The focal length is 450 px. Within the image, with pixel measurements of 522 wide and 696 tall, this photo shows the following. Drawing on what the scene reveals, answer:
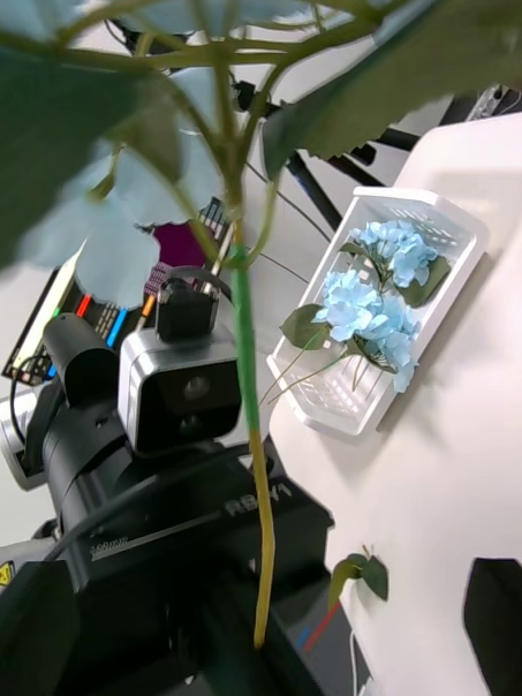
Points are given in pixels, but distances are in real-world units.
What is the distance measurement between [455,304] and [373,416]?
0.651ft

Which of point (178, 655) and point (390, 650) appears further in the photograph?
point (390, 650)

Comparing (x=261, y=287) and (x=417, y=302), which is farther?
(x=261, y=287)

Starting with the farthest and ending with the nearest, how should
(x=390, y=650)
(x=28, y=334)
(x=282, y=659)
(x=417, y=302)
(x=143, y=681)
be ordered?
(x=28, y=334) > (x=417, y=302) > (x=390, y=650) > (x=143, y=681) > (x=282, y=659)

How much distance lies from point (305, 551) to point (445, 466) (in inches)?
16.65

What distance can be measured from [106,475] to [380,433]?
1.837 feet

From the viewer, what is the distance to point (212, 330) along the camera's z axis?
166mm

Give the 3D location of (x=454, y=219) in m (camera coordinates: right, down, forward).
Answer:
(0.256, -0.170, 0.597)

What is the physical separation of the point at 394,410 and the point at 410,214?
0.302 metres

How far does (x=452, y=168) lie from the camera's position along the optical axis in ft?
2.562

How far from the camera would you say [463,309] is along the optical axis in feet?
2.064

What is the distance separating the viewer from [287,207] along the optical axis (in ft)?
7.453

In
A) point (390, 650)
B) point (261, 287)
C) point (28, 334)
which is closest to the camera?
point (390, 650)

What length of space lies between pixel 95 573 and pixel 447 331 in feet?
1.954

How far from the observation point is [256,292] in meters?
2.385

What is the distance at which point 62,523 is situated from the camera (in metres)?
0.203

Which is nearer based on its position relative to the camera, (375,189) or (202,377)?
(202,377)

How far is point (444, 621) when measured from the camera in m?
0.478

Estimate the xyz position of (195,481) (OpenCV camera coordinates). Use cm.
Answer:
(-2.8, 5.6, 19.0)

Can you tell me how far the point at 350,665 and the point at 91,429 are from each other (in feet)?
5.710

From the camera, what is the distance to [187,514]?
17.4 centimetres

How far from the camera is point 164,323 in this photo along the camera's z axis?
0.504 feet

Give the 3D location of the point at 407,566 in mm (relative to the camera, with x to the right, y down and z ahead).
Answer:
(179, 267, 549)
